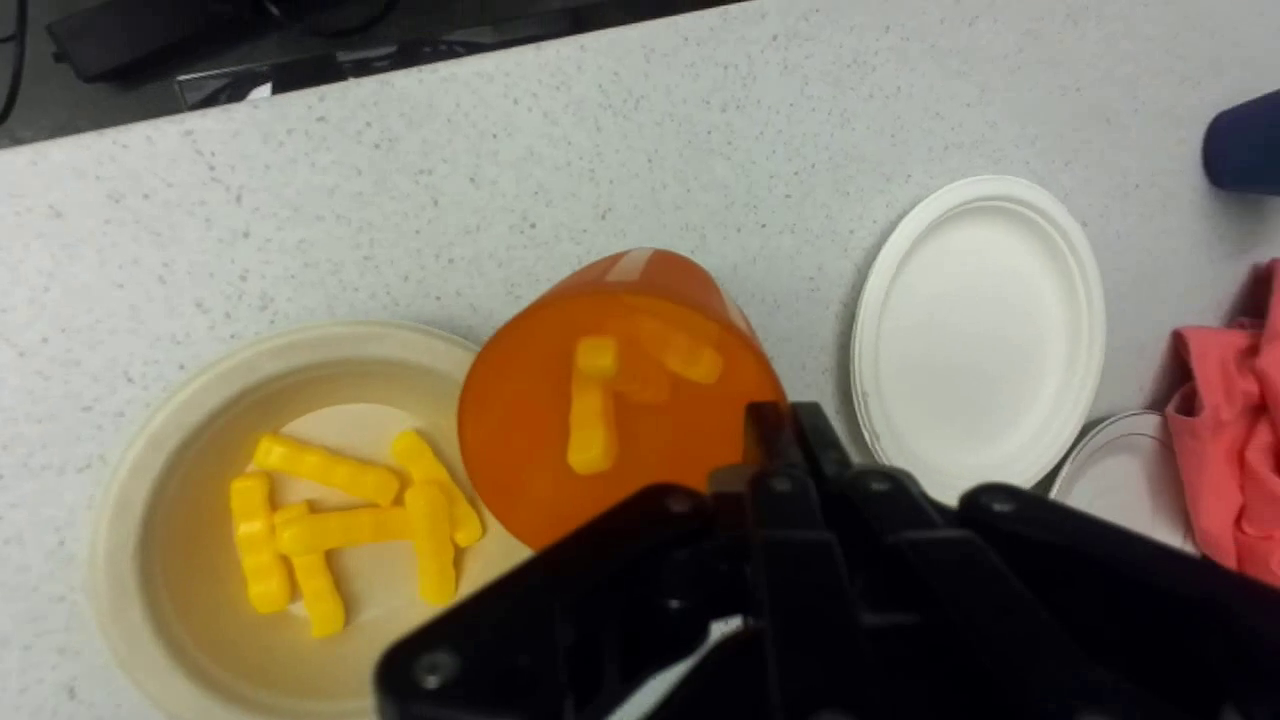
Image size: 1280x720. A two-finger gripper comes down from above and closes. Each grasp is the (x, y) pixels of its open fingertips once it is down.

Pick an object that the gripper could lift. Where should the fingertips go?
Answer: [[1043, 340], [1110, 366]]

